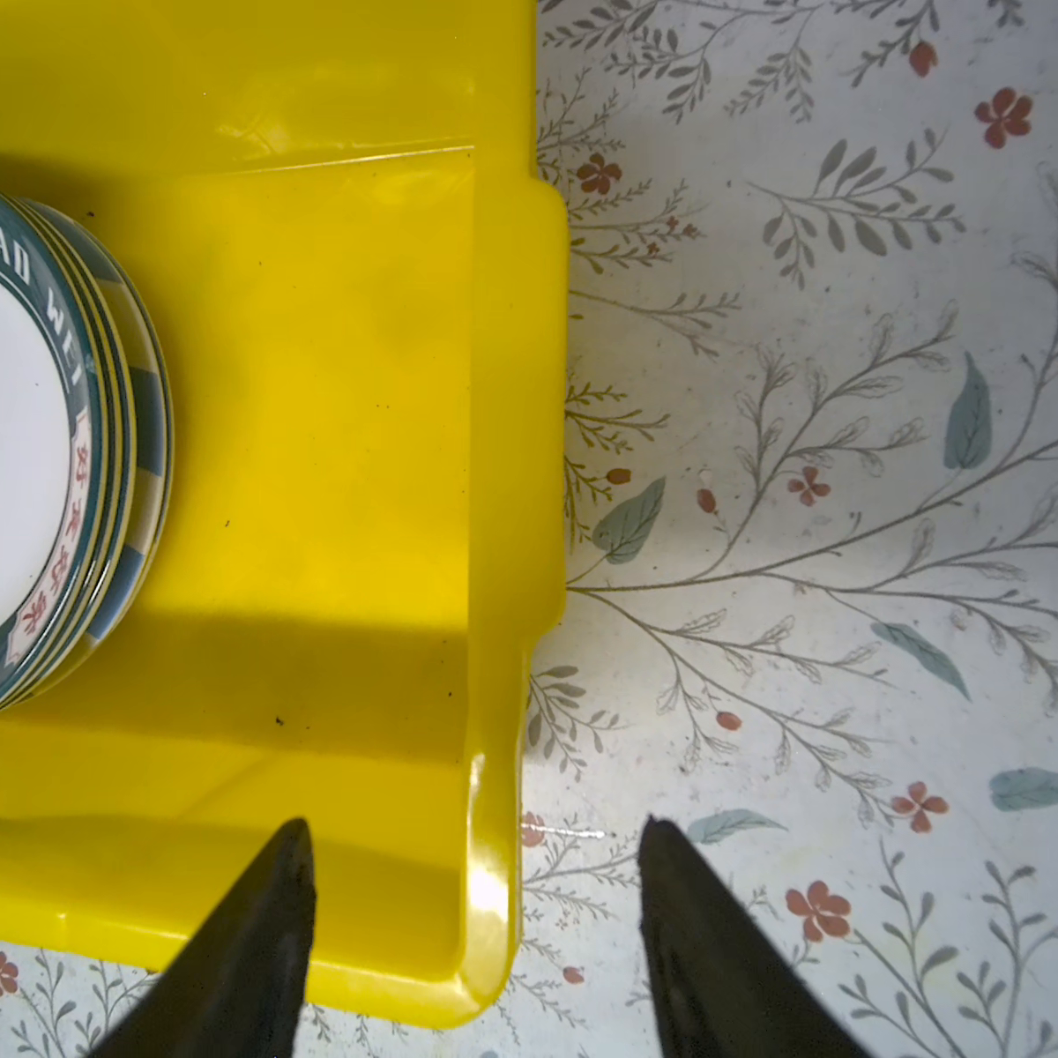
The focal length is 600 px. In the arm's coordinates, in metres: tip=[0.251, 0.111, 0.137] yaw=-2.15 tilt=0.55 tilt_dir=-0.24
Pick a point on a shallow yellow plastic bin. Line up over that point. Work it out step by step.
Shallow yellow plastic bin: at (291, 160)
Going straight down, the gripper lands at: (502, 783)
Offset right in the picture: about -0.093 m
Offset up in the picture: about 0.186 m
Picture right, in the arm's axes = (cos(yaw), sin(yaw)) = (cos(-2.15), sin(-2.15)) = (-0.547, -0.837)
Picture up, in the arm's axes = (-sin(yaw), cos(yaw)) = (0.837, -0.547)
Move = offset right * picture right + offset up * picture up = -0.093 * (-0.547, -0.837) + 0.186 * (0.837, -0.547) = (0.207, -0.024) m
Goal = tip + move = (0.251, 0.111) + (0.207, -0.024) = (0.458, 0.087) m
Length of the move = sqrt(0.207^2 + (-0.024)^2) = 0.208 m
Lined up before the move (within 0.02 m)? 0.208 >= 0.02, so no
